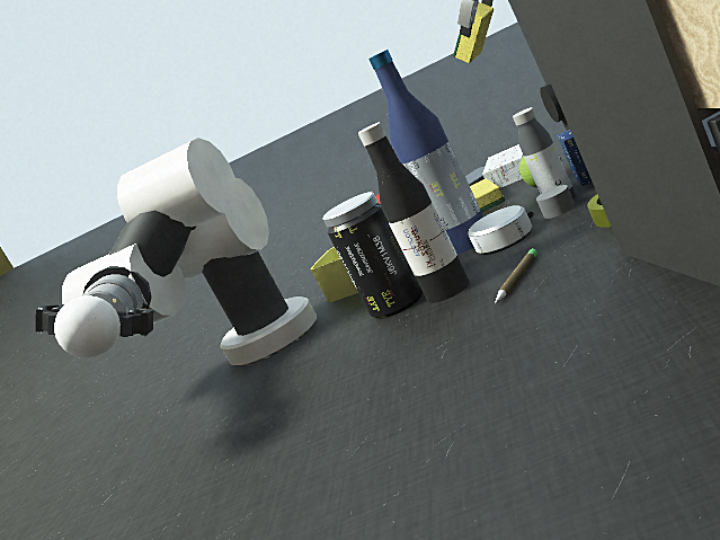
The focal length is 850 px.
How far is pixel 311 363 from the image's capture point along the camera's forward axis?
3.567 feet

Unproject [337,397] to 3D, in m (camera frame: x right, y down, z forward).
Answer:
(-0.025, 0.139, 0.938)

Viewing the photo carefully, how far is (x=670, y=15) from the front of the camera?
2.066ft

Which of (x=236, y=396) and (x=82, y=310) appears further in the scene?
(x=236, y=396)

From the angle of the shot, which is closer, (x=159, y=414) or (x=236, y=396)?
(x=236, y=396)

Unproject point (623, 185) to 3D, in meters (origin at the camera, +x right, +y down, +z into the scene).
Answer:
(0.260, -0.083, 0.831)

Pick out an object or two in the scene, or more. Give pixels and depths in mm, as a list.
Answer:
- sponge [477, 36]: 1748 mm
- jar [372, 256]: 1082 mm
- can [500, 230]: 1130 mm
- marker [516, 275]: 998 mm

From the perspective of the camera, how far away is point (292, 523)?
72.2cm

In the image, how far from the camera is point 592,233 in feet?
3.39

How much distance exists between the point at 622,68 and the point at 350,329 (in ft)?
1.79

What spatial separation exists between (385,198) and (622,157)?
0.33 metres

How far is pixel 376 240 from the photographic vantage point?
1.08 metres

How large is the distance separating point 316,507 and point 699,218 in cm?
40.9

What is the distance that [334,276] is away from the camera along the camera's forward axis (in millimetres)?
1294

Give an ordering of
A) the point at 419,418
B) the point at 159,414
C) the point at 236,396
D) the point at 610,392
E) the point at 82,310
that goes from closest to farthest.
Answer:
1. the point at 610,392
2. the point at 419,418
3. the point at 82,310
4. the point at 236,396
5. the point at 159,414

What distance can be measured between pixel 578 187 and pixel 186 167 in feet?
1.85

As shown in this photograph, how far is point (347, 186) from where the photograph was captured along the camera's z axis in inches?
92.17

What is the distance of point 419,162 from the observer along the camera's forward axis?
1.19m
